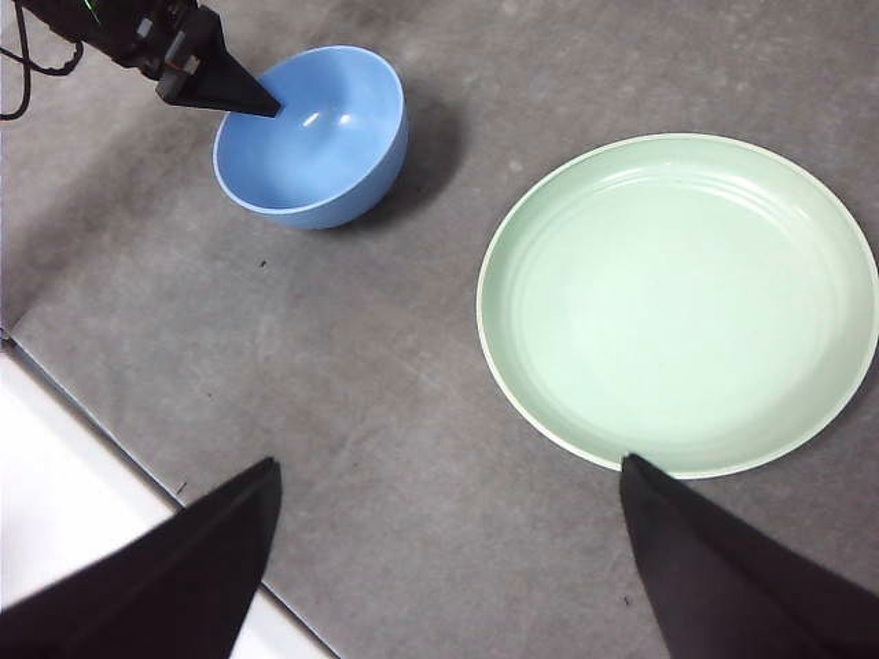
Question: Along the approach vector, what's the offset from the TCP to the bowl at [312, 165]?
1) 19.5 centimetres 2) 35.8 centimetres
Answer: 2) 35.8 centimetres

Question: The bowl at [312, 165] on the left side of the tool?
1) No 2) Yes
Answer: 2) Yes

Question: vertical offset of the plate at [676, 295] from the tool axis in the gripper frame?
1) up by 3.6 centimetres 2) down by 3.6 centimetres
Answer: 2) down by 3.6 centimetres

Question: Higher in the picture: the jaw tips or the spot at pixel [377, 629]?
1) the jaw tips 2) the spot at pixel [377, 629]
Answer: 1) the jaw tips

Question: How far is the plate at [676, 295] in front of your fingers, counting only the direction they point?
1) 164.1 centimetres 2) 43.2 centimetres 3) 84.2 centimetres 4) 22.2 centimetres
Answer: 4) 22.2 centimetres

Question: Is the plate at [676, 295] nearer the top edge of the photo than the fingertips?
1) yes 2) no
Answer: 1) yes

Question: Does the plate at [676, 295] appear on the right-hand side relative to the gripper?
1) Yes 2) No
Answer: 1) Yes

